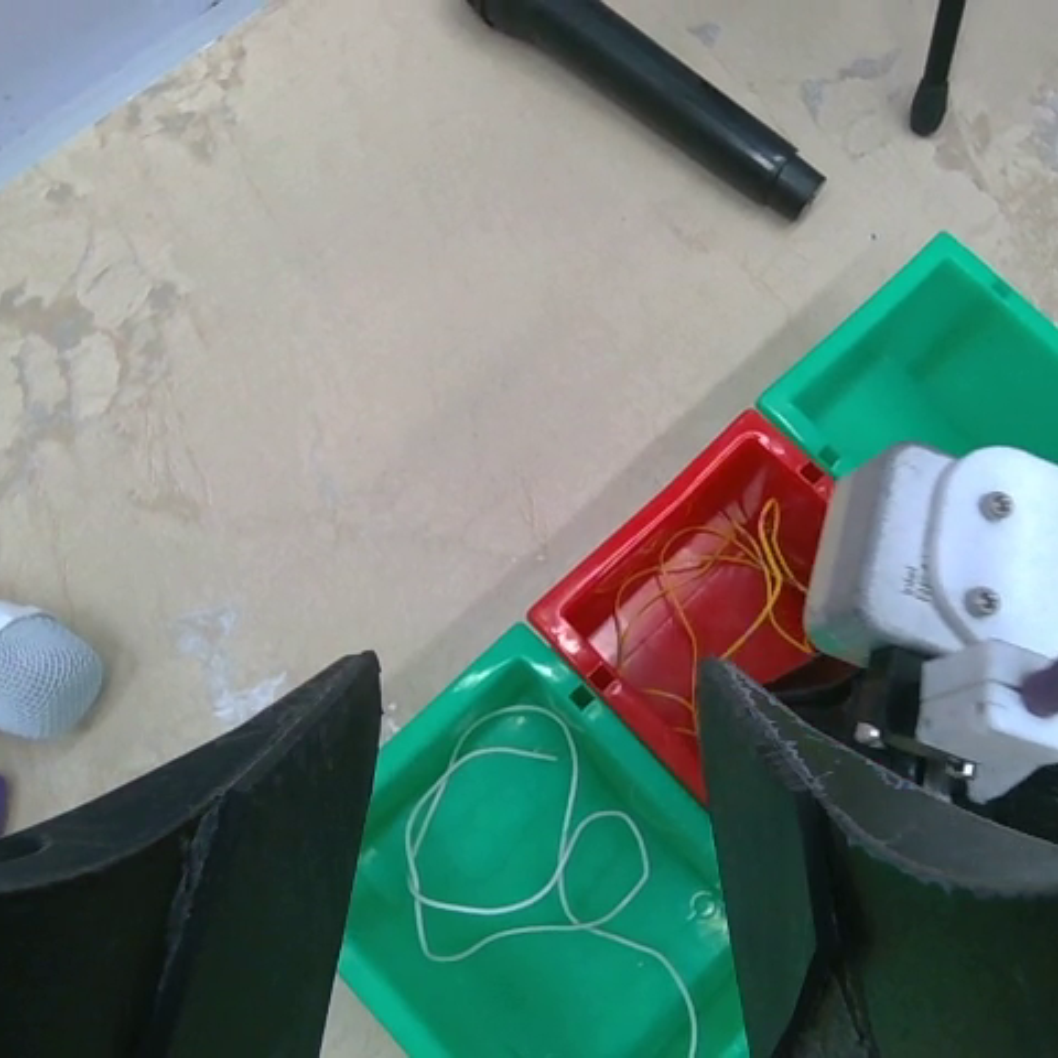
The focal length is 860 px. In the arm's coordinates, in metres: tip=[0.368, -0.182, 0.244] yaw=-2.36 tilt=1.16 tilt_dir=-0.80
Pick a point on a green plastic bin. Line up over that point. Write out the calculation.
Green plastic bin: pixel (541, 992)
Going straight down, the gripper lands at: (540, 761)
Offset right in the image ≈ 0.001 m
Offset up in the image ≈ -0.088 m
Image right, in the arm's axes = (cos(yaw), sin(yaw)) = (cos(-2.36), sin(-2.36)) = (-0.710, -0.704)
Image up, in the arm's axes = (-sin(yaw), cos(yaw)) = (0.704, -0.710)
Move = offset right * image right + offset up * image up = 0.001 * (-0.710, -0.704) + (-0.088) * (0.704, -0.710) = (-0.063, 0.062) m
Target = tip + move = (0.368, -0.182) + (-0.063, 0.062) = (0.305, -0.120) m
Distance to move = sqrt((-0.063)^2 + 0.062^2) = 0.088 m
Lined up to begin with (within 0.02 m)? 0.088 >= 0.02, so no
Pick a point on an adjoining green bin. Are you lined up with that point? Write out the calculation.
Adjoining green bin: pixel (948, 362)
Going straight down, the gripper lands at: (540, 761)
Offset right in the image ≈ 0.187 m
Offset up in the image ≈ 0.177 m
Image right, in the arm's axes = (cos(yaw), sin(yaw)) = (cos(-2.36), sin(-2.36)) = (-0.710, -0.704)
Image up, in the arm's axes = (-sin(yaw), cos(yaw)) = (0.704, -0.710)
Move = offset right * image right + offset up * image up = 0.187 * (-0.710, -0.704) + 0.177 * (0.704, -0.710) = (-0.008, -0.257) m
Target = tip + move = (0.368, -0.182) + (-0.008, -0.257) = (0.360, -0.439) m
Distance to move = sqrt((-0.008)^2 + (-0.257)^2) = 0.257 m
Lined up (within 0.02 m)? 0.257 >= 0.02, so no
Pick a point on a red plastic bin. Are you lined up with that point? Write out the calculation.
Red plastic bin: pixel (761, 457)
Going straight down, the gripper lands at: (540, 761)
Offset right in the image ≈ 0.084 m
Offset up in the image ≈ 0.109 m
Image right, in the arm's axes = (cos(yaw), sin(yaw)) = (cos(-2.36), sin(-2.36)) = (-0.710, -0.704)
Image up, in the arm's axes = (-sin(yaw), cos(yaw)) = (0.704, -0.710)
Move = offset right * image right + offset up * image up = 0.084 * (-0.710, -0.704) + 0.109 * (0.704, -0.710) = (0.017, -0.137) m
Target = tip + move = (0.368, -0.182) + (0.017, -0.137) = (0.385, -0.319) m
Distance to move = sqrt(0.017^2 + (-0.137)^2) = 0.138 m
Lined up (within 0.02 m)? 0.138 >= 0.02, so no
